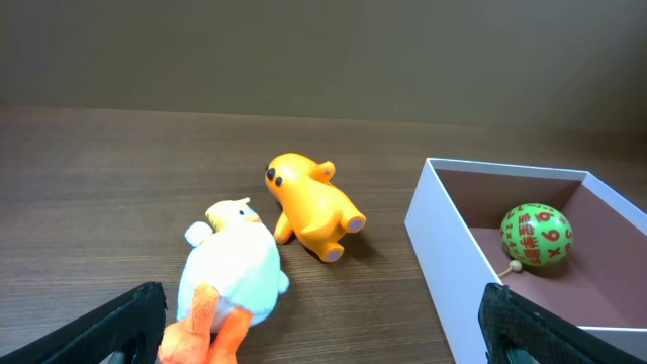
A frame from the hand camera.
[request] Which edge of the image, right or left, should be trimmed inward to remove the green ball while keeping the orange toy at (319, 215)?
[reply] right
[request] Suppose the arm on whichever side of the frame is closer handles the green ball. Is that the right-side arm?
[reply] yes
